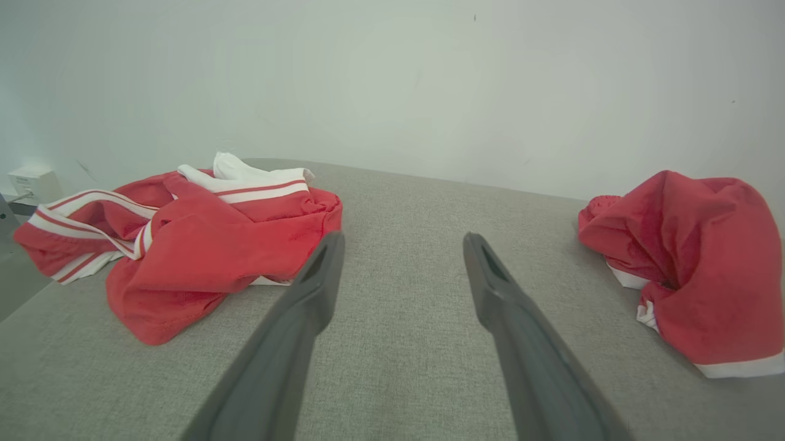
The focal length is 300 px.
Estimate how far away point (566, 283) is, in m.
0.286
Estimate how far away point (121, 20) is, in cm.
52.1
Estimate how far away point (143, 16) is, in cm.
51.8
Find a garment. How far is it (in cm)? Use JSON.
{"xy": [700, 263], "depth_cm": 21.6}
